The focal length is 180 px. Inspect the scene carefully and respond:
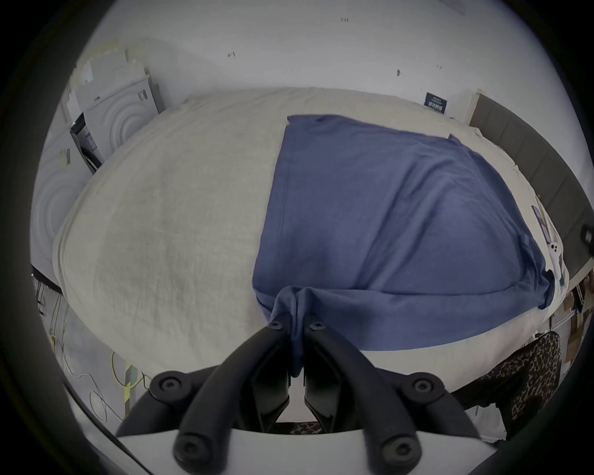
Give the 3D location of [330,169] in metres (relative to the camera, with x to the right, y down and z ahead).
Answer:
(0.046, -0.095, 0.229)

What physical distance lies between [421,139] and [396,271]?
1.289 ft

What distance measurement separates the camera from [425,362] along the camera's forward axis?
102 millimetres

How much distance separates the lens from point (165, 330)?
11.8 centimetres

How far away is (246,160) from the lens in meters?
0.248

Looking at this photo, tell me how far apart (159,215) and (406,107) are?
3.096 ft

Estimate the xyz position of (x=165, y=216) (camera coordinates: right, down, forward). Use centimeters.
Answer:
(-17.8, -3.0, 19.4)

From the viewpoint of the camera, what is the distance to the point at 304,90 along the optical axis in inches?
23.72

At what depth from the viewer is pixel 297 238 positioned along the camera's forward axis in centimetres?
16.8

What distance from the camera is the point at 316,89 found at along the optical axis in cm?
62.9

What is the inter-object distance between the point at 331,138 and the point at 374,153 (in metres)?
0.083

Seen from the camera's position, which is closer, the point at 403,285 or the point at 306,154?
the point at 403,285

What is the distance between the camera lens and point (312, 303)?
0.121m

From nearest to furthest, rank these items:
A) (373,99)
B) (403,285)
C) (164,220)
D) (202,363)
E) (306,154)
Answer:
(202,363) → (403,285) → (164,220) → (306,154) → (373,99)

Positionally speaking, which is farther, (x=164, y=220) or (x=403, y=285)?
(x=164, y=220)

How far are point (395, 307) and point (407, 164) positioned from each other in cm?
25.0

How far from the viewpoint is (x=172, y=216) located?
0.632ft

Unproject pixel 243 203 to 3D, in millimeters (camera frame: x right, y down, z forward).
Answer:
(-64, -41, 198)

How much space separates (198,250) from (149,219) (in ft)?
0.389

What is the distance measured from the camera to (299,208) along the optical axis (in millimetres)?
189

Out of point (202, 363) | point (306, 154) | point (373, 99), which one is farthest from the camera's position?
point (373, 99)

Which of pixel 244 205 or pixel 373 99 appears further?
pixel 373 99

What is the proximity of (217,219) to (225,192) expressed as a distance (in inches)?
1.76
